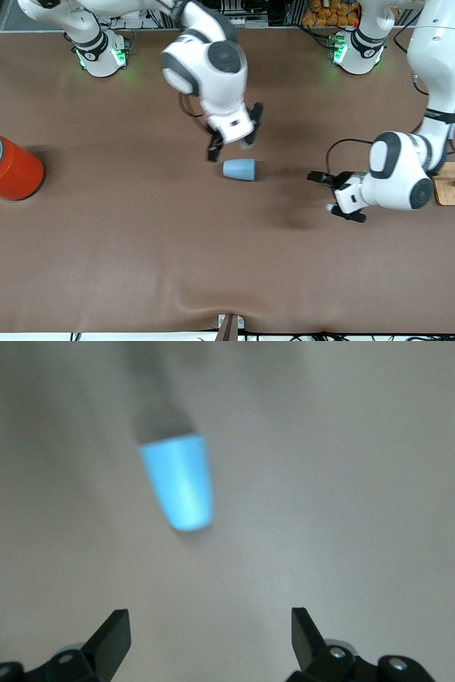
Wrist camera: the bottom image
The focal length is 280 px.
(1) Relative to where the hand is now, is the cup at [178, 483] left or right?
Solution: left
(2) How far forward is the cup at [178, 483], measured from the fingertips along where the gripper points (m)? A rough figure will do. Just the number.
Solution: 0.16
